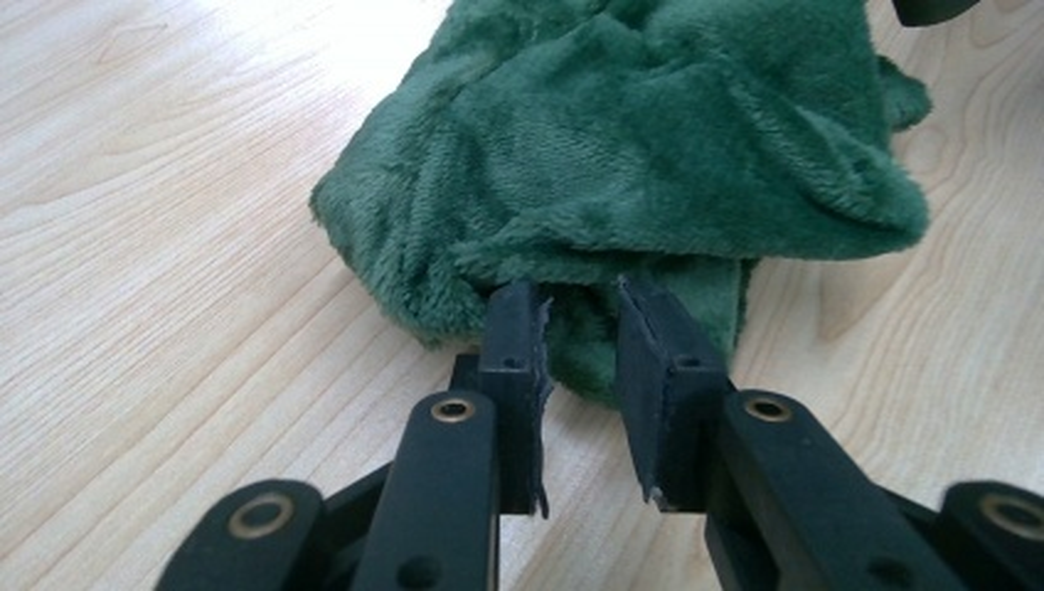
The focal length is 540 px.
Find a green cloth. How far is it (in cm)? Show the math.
Pixel: (604, 139)
Opposite edges: (313, 200), (922, 200)
Size in the image = 922 - 313 = 609 px
Real size ≈ 13.8 cm
Distance from the camera = focal length * real size / size in the image = 540 * 13.8 / 609 = 12.2 cm
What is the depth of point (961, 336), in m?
0.147
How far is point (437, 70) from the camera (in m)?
0.131
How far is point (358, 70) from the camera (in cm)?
21.1
